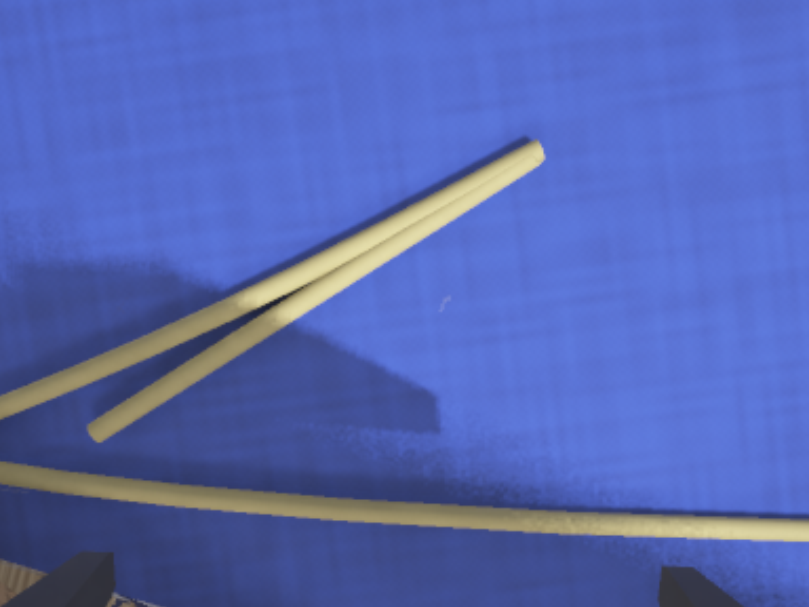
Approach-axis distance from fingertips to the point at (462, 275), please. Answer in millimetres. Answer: 51 mm ahead.
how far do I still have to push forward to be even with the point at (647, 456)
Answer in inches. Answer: Looks like 1.8 in.
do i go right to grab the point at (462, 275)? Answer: yes
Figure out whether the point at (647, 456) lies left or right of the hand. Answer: The point at (647, 456)? right.
